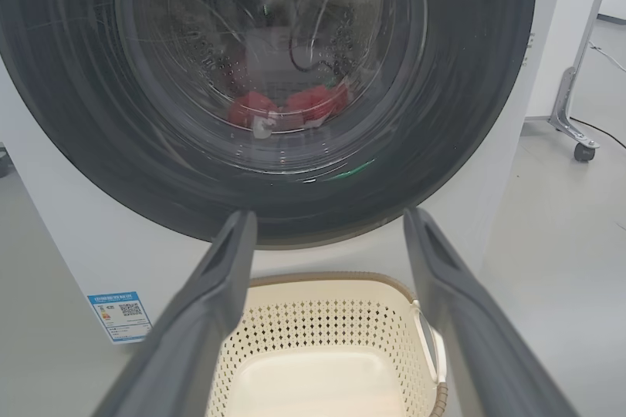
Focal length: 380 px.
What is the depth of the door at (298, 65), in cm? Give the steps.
True size ≈ 45.1 cm
Endpoints: (5, 65), (519, 65)
Size in the image = 519 - 5 = 514 px
Distance = focal length · true size / size in the image = 380 · 45.1 / 514 = 33.3 cm
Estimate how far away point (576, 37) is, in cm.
101.6
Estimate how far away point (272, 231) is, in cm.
43.2
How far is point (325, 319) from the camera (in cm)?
52.8
